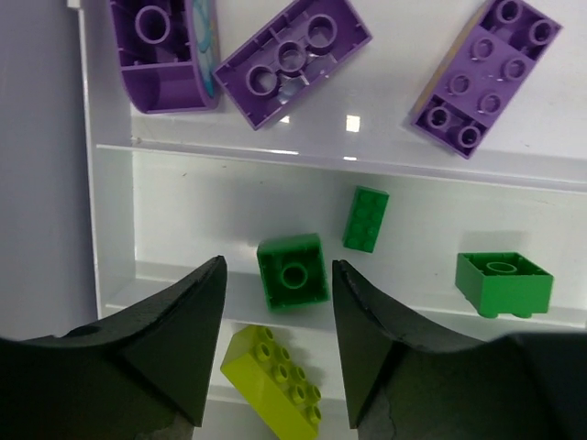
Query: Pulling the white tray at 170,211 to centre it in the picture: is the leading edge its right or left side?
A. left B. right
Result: B
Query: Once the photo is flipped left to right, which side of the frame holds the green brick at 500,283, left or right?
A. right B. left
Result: B
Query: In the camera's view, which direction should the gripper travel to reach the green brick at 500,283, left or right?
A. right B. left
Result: A
